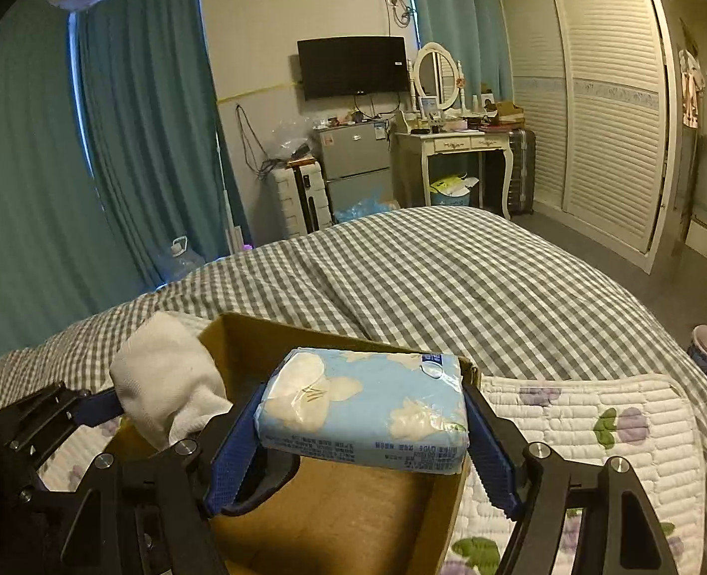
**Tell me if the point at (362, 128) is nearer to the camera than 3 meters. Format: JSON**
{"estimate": true}

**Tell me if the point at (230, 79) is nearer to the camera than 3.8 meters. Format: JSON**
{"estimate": true}

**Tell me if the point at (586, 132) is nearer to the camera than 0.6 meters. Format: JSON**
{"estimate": false}

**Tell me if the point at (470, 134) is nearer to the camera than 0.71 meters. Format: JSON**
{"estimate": false}

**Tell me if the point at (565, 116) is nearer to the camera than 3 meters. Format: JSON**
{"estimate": true}

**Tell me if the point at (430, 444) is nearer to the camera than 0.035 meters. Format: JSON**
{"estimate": false}

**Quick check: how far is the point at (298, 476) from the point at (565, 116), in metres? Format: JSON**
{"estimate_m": 2.52}

